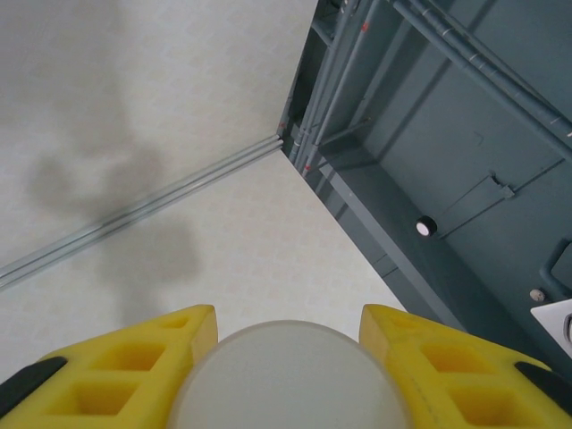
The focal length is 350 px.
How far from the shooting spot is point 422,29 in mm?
2067

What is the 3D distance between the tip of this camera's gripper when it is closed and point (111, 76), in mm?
530

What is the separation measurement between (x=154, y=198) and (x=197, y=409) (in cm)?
84.7

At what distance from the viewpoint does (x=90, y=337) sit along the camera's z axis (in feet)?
2.38

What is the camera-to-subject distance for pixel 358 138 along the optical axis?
3.67m

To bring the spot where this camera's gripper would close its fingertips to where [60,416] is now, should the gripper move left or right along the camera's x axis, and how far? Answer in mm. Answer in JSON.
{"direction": "left", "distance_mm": 34}

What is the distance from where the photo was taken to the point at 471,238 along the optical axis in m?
3.08

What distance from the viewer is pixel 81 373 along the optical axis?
60mm

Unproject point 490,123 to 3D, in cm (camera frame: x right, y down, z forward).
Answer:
(149.4, -65.0, 252.4)

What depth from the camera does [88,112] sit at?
0.53 m

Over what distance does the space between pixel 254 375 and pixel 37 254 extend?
874 mm

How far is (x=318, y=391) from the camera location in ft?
0.21

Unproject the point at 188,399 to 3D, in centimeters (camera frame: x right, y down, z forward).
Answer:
(-1.7, 3.3, 6.2)

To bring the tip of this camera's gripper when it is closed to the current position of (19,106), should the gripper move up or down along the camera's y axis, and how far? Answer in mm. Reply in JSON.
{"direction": "up", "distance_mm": 171}

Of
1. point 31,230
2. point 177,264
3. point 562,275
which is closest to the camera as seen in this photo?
point 31,230

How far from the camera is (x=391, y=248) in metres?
3.29

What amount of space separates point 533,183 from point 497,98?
0.86 m

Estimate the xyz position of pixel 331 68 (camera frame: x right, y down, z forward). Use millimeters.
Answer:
(333, -1041, 2509)

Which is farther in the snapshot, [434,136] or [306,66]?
[306,66]

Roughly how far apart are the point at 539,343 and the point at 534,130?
206.3 cm

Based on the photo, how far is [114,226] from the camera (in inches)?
32.15

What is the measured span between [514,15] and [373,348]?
2641 millimetres

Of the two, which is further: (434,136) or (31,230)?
(434,136)

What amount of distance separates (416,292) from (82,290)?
3.20 metres

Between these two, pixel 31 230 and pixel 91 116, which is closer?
pixel 91 116

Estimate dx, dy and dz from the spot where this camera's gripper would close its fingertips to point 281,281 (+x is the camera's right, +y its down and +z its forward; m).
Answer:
(-0.008, 0.135, 0.754)

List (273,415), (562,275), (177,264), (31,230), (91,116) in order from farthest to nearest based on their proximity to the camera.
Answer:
(562,275) > (177,264) > (31,230) > (91,116) > (273,415)
